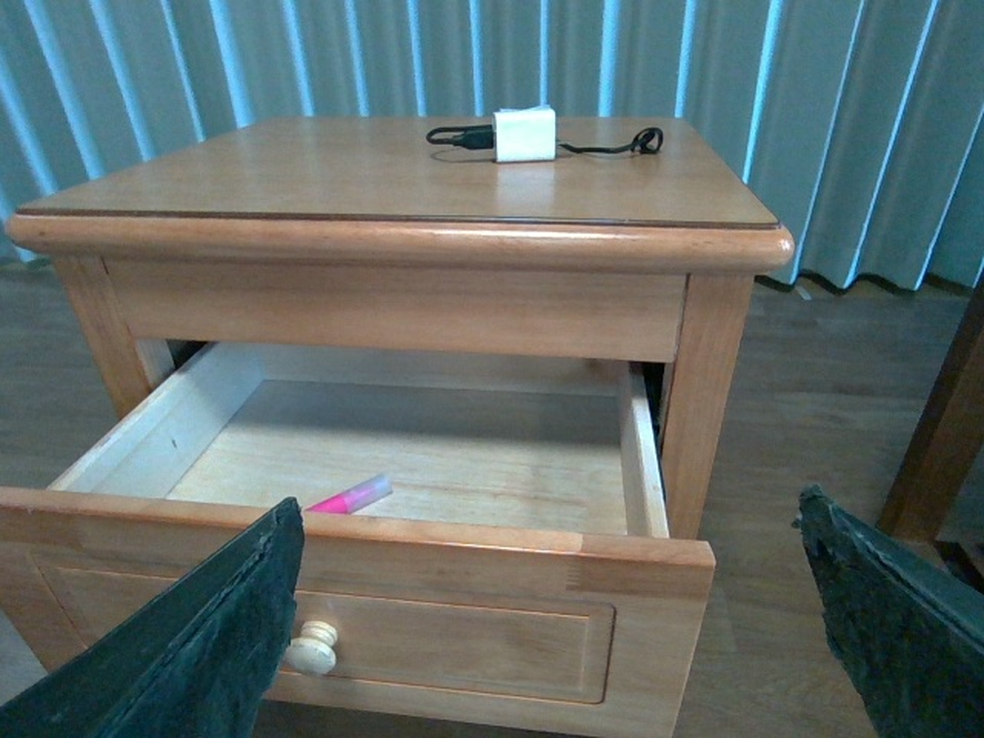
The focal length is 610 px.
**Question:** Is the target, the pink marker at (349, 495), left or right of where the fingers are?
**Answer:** left

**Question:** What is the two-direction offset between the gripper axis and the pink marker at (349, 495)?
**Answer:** 0.111 m to the left; 0.222 m down

